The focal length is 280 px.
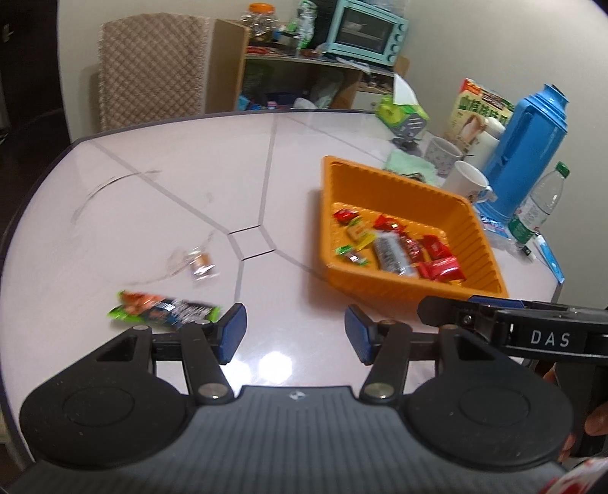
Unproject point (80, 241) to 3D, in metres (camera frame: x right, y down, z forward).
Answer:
(-0.281, 0.001, 0.291)

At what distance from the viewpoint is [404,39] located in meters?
1.131

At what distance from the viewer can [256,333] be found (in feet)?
0.911

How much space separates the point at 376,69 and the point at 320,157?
1019 millimetres

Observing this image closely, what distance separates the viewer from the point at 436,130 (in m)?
1.197

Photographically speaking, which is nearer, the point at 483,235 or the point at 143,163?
the point at 483,235

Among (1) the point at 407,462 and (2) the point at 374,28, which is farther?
(2) the point at 374,28

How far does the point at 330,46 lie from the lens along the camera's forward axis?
103.0 cm

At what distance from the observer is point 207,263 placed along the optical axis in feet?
1.012

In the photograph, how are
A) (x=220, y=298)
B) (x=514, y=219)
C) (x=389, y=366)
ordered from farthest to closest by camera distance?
(x=514, y=219) > (x=220, y=298) > (x=389, y=366)

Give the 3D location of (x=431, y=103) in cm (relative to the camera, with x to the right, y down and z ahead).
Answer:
(66.8, -68.2, 117.4)

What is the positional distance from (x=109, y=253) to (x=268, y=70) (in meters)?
1.348

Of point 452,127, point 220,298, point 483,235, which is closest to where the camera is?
point 220,298

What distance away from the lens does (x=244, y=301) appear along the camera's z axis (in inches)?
11.79

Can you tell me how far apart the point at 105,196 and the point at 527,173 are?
0.788 meters

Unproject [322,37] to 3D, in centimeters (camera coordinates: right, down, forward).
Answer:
(11.4, -92.2, 104.4)

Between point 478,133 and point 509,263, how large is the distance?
13.30 inches

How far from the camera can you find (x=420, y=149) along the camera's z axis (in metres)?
0.699

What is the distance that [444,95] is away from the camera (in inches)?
43.15

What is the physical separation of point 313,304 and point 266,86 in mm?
1359

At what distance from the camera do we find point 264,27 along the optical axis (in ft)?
3.056

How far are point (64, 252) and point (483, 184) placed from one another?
724 mm

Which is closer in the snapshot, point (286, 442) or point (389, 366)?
point (286, 442)
